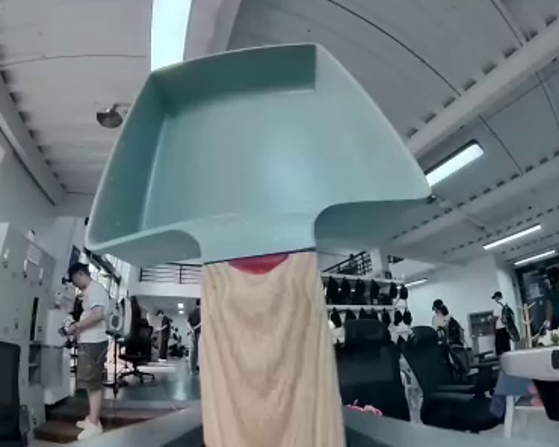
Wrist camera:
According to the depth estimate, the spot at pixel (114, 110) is 4.7 ft from the camera.
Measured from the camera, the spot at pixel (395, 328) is 10.1 ft away.
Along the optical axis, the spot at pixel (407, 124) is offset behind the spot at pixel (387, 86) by 1.1 ft.
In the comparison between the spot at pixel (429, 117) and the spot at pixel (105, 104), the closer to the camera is the spot at pixel (105, 104).
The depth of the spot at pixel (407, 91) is 5.9 ft.
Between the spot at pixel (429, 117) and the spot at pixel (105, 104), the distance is 9.6 ft.
